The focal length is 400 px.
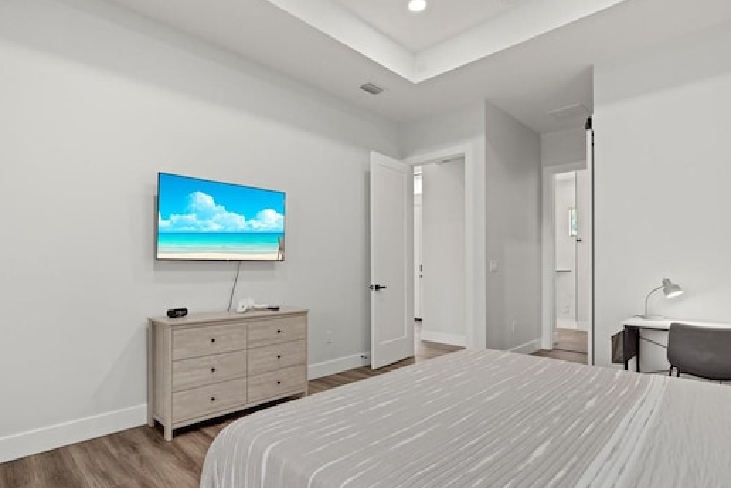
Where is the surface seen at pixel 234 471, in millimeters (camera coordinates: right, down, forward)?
(-363, 630, 1070)

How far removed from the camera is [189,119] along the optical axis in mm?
3071

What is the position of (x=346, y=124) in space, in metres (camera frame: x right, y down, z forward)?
(-0.21, -1.25, 4.30)

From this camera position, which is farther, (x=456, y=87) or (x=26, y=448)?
(x=456, y=87)

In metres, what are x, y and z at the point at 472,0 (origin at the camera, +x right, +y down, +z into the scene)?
(0.81, -1.85, 3.19)

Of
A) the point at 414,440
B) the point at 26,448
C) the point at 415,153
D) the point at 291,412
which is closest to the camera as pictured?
the point at 414,440

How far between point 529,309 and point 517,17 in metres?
3.27

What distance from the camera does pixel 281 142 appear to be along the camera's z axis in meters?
3.68

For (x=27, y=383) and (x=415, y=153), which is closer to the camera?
(x=27, y=383)

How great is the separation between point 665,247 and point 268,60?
3.55 metres

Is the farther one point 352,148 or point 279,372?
point 352,148

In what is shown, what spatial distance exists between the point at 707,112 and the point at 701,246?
3.21 feet

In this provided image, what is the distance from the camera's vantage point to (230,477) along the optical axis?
3.55 feet

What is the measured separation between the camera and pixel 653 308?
10.6ft

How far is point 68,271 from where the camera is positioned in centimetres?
246

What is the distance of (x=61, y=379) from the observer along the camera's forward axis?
2393mm

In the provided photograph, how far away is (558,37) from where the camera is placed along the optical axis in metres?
3.19

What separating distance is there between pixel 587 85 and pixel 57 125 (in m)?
4.37

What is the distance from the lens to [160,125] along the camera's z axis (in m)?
2.92

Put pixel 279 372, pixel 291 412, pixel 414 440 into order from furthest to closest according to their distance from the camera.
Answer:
pixel 279 372
pixel 291 412
pixel 414 440

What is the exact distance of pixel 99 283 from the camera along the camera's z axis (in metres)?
2.57

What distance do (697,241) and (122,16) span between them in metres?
4.42

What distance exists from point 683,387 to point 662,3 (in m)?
2.60
